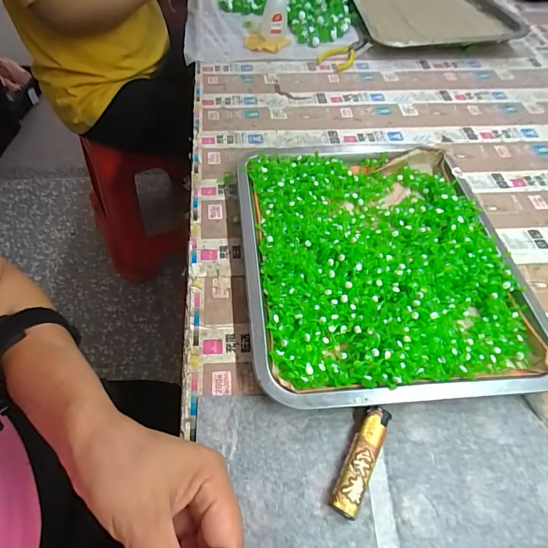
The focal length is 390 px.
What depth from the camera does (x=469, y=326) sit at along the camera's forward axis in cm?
36.3

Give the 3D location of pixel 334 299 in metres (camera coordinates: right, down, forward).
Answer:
(0.053, 0.023, 0.355)

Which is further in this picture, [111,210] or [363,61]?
[111,210]

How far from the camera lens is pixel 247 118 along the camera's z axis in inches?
21.97

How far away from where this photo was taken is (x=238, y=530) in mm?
212

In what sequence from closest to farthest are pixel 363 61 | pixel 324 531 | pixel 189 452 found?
pixel 189 452
pixel 324 531
pixel 363 61

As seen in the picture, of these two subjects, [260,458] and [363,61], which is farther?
[363,61]

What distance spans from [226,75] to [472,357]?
1.790ft

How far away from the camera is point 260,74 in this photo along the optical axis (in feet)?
2.092

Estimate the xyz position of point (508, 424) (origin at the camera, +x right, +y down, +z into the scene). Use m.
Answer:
(0.185, 0.119, 0.319)

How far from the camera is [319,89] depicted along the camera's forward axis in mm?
611

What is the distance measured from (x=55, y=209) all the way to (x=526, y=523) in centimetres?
149.6

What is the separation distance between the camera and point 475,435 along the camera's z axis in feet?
1.024

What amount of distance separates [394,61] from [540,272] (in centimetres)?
43.8

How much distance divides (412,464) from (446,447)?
3.2 cm

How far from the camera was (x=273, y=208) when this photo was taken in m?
0.428

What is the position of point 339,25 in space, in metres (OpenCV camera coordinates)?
(0.120, -0.459, 0.734)

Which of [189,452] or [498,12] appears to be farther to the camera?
[498,12]

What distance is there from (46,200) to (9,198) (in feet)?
0.454

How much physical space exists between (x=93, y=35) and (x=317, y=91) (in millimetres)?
475

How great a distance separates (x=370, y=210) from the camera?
0.443 m

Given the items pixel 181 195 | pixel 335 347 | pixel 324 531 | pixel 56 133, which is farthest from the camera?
pixel 56 133

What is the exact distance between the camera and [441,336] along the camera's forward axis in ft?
1.104
